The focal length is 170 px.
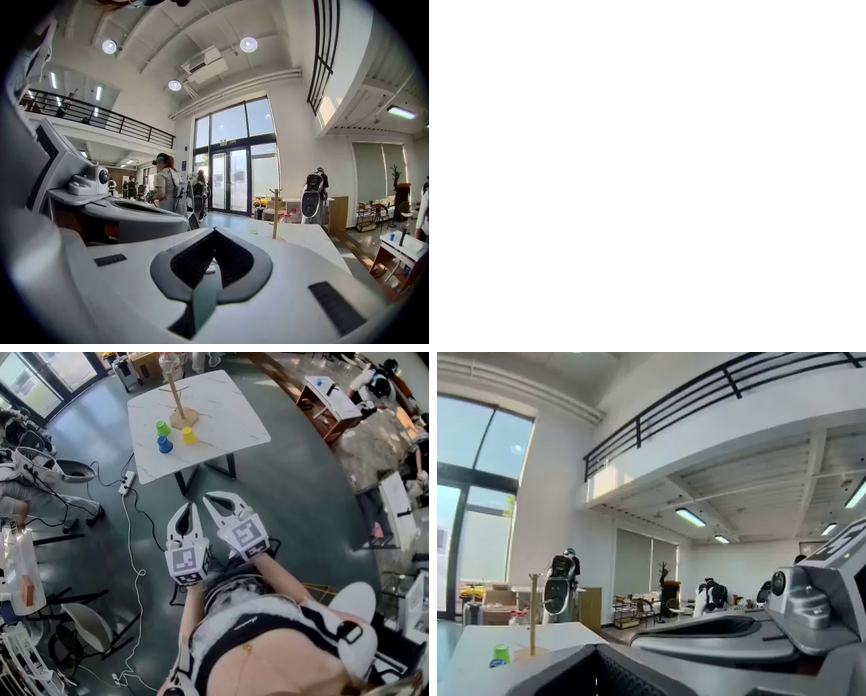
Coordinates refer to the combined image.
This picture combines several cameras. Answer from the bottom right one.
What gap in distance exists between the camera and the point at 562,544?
3027mm

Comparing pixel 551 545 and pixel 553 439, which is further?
pixel 553 439

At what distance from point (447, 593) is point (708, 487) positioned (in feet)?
15.94

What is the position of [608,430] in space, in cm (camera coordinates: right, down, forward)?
(-87.0, -214.5, 368.8)

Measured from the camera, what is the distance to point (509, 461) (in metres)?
2.59

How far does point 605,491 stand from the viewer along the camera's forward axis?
9.056 feet

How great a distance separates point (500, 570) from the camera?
2.13 m

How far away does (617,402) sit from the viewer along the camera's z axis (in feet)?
12.05

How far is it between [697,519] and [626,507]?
1.63 metres

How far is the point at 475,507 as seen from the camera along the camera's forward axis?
2.00 metres

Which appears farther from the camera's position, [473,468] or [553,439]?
[553,439]

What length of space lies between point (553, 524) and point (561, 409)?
286.0 centimetres

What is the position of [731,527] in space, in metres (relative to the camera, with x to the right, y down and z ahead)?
(2.411, 0.051, 5.280)

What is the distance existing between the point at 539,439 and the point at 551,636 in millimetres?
3845

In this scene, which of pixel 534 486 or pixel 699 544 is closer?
pixel 534 486

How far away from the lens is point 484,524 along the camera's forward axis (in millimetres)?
2074

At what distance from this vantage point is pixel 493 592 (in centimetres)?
159.1
